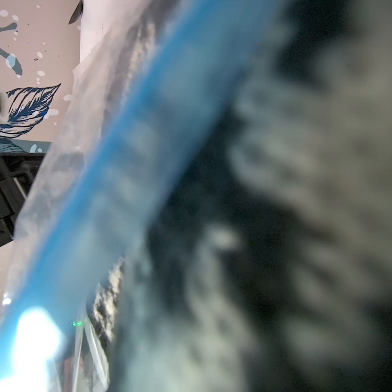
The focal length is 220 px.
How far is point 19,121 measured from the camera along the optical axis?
497 mm

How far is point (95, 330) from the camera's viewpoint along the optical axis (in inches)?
2.95

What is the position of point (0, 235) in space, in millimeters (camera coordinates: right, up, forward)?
(-137, -26, 143)

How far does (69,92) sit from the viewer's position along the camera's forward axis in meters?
0.54

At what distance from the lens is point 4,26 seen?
43.9 centimetres

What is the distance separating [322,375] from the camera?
0.139 feet

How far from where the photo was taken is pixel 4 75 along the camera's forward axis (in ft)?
1.51

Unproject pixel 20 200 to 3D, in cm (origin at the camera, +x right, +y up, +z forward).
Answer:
(-12.6, -0.3, 14.7)

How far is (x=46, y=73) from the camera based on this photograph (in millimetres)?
502

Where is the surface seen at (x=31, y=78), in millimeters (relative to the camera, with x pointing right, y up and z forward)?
(-394, 261, 489)

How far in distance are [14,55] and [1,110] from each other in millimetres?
436

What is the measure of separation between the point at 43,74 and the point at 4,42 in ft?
0.28

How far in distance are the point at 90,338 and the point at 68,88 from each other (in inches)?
24.62

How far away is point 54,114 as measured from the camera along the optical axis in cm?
53.4

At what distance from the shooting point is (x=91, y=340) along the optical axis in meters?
0.07

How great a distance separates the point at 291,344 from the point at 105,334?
67mm
